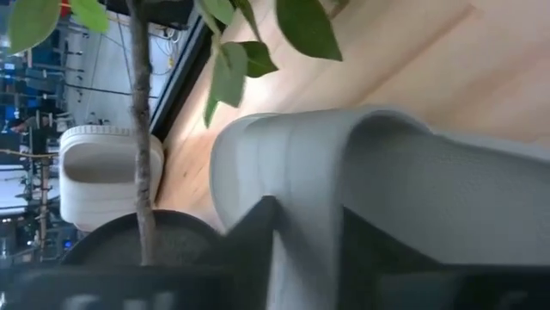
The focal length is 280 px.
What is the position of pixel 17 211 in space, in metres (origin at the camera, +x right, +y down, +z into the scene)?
(-3.994, 0.842, 4.339)

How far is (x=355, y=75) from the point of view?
0.476ft

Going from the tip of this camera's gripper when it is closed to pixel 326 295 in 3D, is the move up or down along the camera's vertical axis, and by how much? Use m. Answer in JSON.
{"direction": "down", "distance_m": 0.024}

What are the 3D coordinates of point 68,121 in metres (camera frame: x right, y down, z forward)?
(-3.347, -0.584, 4.538)

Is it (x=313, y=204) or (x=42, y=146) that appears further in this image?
(x=42, y=146)

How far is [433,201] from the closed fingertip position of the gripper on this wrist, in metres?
0.05

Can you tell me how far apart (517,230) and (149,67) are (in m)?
0.16

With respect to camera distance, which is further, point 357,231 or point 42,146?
point 42,146

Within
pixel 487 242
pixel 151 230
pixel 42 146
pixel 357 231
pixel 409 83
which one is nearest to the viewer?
pixel 357 231

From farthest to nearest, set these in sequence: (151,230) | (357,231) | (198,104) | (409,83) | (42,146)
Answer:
(42,146) → (198,104) → (151,230) → (409,83) → (357,231)

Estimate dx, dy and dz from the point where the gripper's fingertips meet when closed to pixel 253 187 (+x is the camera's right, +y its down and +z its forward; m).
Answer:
(-0.018, -0.006, 0.010)

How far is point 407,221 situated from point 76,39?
676.8cm

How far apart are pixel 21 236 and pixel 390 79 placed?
5.95 meters

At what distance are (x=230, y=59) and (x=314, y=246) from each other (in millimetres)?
78

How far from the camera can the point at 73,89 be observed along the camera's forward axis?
208.13 inches

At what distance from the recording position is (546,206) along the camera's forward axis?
9.1cm

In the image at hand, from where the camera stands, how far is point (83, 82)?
207.74 inches

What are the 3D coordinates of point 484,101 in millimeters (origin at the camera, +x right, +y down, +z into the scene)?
(80, -21, 104)

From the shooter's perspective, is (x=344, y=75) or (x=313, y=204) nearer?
(x=313, y=204)

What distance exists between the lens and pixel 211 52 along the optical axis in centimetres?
24.9

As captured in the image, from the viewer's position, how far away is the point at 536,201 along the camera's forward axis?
0.304 feet

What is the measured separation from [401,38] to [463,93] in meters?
0.04

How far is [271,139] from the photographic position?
0.370ft

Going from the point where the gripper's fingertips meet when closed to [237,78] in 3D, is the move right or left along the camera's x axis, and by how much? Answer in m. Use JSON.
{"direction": "left", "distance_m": 0.024}

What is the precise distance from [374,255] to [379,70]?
10.1 cm

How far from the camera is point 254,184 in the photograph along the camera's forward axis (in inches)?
4.66

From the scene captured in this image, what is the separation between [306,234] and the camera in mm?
90
